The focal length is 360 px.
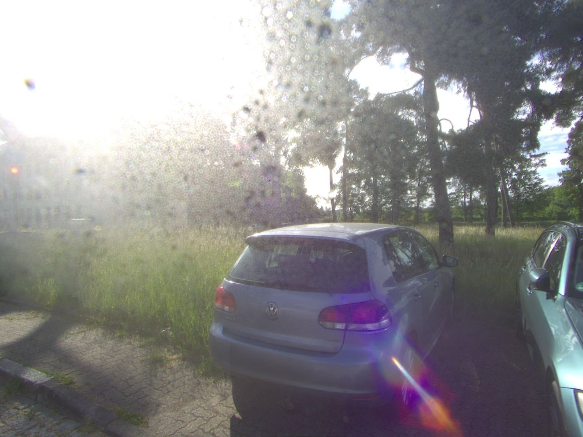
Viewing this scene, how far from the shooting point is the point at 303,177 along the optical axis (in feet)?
74.8

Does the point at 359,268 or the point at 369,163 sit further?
the point at 369,163

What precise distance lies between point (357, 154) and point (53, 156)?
42.3 m

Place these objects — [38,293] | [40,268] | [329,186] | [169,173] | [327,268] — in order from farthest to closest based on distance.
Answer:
[329,186] → [169,173] → [40,268] → [38,293] → [327,268]

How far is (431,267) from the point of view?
403 cm

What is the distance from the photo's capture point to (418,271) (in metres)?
3.42

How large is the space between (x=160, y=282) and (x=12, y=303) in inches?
121

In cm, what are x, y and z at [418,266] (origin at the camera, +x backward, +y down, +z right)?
(-348, 46, 126)

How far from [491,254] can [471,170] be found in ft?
15.4

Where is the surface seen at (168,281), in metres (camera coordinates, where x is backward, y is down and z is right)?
(-5.79, 0.98, -1.97)

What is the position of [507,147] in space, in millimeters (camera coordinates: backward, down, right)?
(-7978, -1543, 4896)

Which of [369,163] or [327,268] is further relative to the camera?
[369,163]

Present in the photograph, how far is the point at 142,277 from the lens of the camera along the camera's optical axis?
541 centimetres

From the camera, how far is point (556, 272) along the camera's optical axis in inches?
128

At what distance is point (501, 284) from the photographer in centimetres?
544

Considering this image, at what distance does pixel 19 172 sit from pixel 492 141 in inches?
2969

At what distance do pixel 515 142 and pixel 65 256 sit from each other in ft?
30.4

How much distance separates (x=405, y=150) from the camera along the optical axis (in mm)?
45568

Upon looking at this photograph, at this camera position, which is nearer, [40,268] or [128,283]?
[128,283]

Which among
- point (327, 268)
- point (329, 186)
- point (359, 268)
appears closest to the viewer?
point (359, 268)

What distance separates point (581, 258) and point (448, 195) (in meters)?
9.57

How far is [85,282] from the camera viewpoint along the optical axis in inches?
238

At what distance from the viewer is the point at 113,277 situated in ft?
20.1
